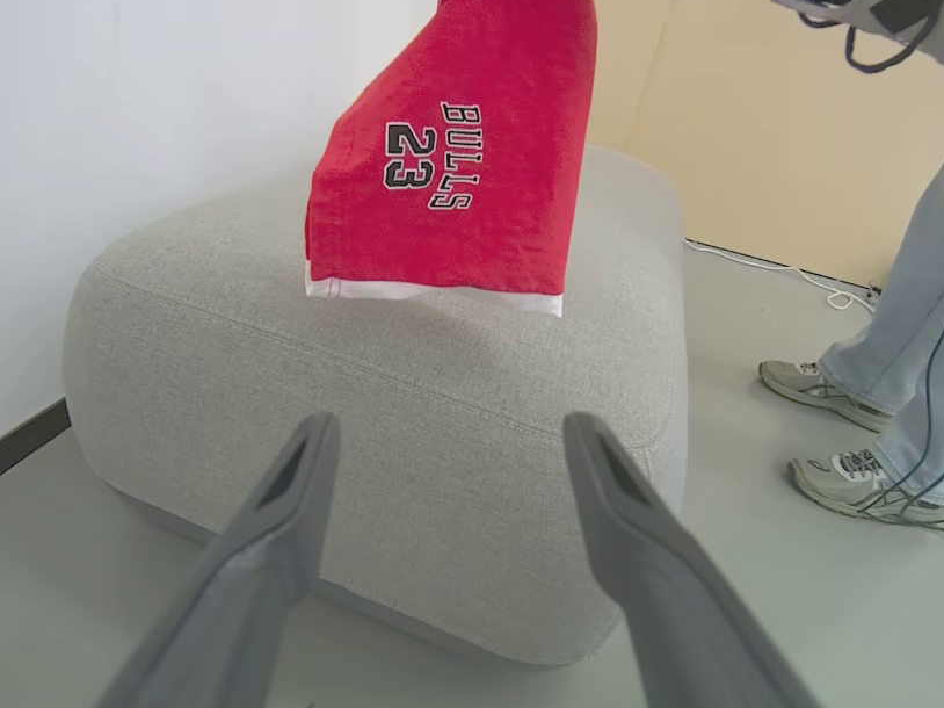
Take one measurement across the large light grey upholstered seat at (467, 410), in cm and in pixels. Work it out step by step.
Real size: about 55.3 cm
Edge pixels: (74, 423), (686, 403)
Size in pixels = sqrt((686 - 74)^2 + (423 - 403)^2) = 612 px
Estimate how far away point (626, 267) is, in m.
0.616
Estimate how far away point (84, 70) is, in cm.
61.3
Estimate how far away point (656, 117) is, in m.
1.761
